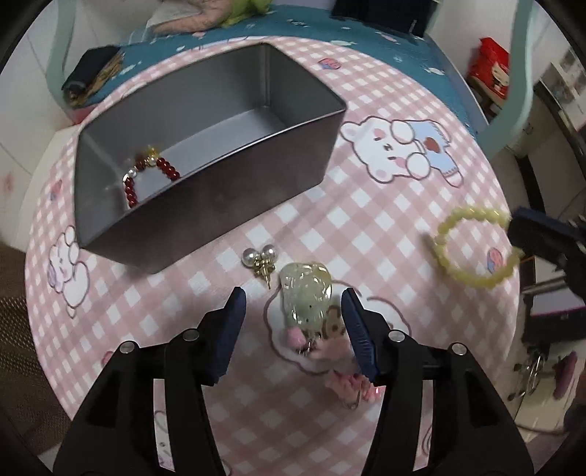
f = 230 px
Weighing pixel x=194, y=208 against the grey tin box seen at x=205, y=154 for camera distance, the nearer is pixel x=194, y=208.
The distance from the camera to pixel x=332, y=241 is 14.2 cm.
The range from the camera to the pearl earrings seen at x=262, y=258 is 13.6 cm.
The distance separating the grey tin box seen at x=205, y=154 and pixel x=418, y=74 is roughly 102.1 cm.
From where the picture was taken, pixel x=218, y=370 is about 6.5 cm away.
